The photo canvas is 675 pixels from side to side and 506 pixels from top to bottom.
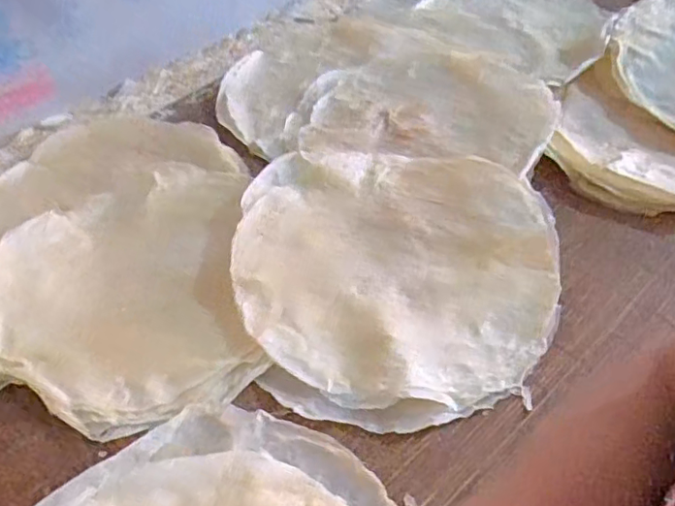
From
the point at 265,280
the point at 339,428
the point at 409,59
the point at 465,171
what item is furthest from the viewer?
the point at 409,59

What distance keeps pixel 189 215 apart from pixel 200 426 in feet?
0.953

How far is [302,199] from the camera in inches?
28.04

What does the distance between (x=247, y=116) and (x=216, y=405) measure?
1.591 ft

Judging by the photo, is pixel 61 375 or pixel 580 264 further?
pixel 580 264

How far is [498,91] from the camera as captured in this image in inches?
32.09

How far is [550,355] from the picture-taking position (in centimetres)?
55.0

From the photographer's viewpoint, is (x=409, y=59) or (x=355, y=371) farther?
(x=409, y=59)

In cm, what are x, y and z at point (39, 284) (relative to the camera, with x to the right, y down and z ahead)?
(-32.8, 3.5, 62.7)

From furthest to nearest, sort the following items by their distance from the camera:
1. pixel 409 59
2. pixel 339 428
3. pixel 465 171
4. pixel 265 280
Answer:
pixel 409 59 > pixel 465 171 > pixel 265 280 > pixel 339 428

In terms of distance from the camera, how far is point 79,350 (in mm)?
574

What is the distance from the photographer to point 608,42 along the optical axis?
2.786 ft

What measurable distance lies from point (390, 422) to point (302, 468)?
0.284 feet

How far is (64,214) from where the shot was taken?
2.413 feet

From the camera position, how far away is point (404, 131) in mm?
800

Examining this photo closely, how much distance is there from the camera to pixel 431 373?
53.5 centimetres

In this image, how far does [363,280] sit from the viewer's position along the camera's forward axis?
0.628 meters

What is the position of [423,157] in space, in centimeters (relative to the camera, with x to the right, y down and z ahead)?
(11.4, -12.7, 75.7)

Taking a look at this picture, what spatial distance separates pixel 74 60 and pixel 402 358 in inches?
27.50

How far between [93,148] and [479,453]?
67.2 centimetres

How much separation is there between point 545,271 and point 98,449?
0.470 metres

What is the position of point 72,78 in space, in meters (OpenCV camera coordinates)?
(-0.411, -0.271, 0.885)

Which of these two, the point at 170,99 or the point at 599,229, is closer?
the point at 599,229
